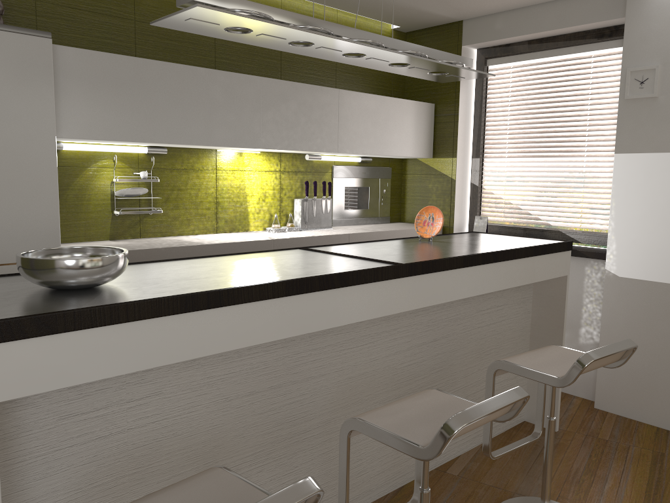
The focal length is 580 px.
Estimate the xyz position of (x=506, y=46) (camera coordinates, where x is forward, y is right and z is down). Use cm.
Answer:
(436, 129, -154)

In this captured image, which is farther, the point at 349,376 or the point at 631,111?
the point at 631,111

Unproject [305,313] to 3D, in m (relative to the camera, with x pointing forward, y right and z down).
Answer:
(1.98, -0.10, 0.21)

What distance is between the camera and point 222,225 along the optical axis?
3825 millimetres

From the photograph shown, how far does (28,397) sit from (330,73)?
3.33 metres

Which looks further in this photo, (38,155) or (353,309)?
(38,155)

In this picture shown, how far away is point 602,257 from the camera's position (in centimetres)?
375

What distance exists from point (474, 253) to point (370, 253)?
0.49 meters

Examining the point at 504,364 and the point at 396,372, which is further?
the point at 396,372

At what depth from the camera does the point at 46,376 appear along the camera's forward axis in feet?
4.67

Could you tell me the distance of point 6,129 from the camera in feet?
8.20

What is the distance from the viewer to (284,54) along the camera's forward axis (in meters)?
4.02

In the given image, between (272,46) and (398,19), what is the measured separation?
2419mm

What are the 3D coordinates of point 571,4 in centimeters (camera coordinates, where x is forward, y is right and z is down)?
(383, 156, -163)

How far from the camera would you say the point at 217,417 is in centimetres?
203

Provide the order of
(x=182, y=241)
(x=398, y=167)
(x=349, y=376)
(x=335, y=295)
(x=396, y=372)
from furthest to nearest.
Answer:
1. (x=398, y=167)
2. (x=182, y=241)
3. (x=396, y=372)
4. (x=349, y=376)
5. (x=335, y=295)

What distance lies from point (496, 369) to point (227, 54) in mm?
2578

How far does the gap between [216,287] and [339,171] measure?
2813mm

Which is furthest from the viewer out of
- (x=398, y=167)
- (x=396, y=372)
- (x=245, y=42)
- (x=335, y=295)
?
(x=398, y=167)

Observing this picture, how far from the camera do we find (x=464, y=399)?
1.95 m

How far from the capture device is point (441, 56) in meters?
2.77

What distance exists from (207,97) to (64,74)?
77cm

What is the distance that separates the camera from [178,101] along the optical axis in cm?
317
